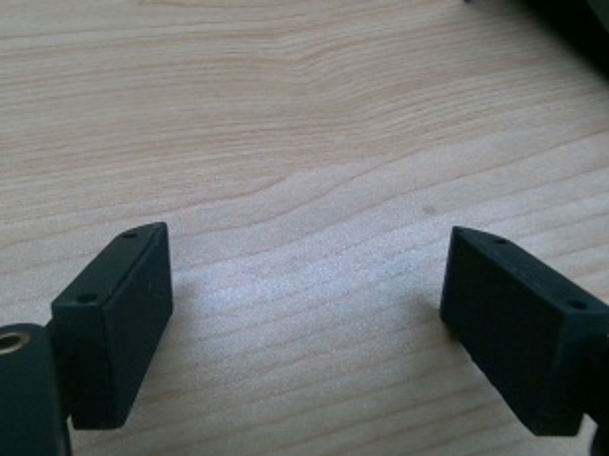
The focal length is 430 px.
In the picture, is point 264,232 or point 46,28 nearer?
point 264,232

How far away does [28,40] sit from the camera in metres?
0.148

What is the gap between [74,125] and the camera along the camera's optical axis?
13.1cm

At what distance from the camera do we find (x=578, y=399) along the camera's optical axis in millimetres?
66

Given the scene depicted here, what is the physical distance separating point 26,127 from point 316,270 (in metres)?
0.102

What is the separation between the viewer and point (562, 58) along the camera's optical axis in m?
0.163

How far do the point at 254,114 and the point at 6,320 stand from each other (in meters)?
0.092

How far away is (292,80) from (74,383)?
117 mm

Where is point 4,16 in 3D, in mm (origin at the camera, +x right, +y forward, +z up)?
(-113, 153, 80)

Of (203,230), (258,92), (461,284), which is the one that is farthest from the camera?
(258,92)

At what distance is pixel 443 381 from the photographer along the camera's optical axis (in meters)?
0.103

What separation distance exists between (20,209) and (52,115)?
1.39 inches

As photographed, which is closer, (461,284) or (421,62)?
(461,284)

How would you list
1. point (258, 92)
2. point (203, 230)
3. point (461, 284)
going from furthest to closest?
point (258, 92) → point (203, 230) → point (461, 284)

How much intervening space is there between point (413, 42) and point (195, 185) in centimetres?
9.8

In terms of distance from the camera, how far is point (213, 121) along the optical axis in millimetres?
136

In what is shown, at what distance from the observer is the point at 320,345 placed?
4.12 inches

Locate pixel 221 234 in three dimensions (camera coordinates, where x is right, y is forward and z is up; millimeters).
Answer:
(-23, 117, -2)

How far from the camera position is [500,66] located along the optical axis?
0.521 feet

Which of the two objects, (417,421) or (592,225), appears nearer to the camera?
(417,421)

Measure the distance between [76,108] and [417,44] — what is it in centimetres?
12.2

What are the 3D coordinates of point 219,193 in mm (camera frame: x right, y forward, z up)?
(-25, 124, 10)

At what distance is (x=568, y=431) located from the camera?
2.68 inches
